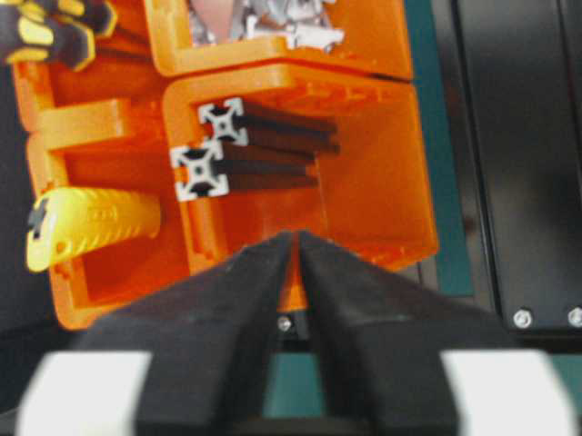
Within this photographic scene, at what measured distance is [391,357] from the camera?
0.079m

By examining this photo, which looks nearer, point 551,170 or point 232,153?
point 232,153

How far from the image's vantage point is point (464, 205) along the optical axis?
35.1cm

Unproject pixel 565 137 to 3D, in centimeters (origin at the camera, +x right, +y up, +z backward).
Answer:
(15.2, 4.9, -32.3)

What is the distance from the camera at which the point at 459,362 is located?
0.256ft

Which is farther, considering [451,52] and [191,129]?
[451,52]

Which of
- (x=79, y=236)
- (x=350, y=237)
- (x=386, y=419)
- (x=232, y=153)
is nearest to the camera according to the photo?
(x=386, y=419)

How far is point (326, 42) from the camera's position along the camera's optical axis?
344mm

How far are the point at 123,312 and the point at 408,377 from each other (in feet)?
0.134

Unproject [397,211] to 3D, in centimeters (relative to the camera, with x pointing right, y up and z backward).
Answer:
(7.0, 1.0, -37.3)

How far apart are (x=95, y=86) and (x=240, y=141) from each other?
16.0cm

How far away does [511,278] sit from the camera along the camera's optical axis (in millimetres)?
344

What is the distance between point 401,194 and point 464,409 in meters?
0.303

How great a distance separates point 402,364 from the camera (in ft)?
0.256

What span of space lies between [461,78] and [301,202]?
0.124 m

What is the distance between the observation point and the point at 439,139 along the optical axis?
1.175 feet

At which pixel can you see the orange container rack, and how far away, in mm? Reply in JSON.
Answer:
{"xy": [382, 182], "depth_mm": 378}

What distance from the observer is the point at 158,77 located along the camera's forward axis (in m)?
0.419
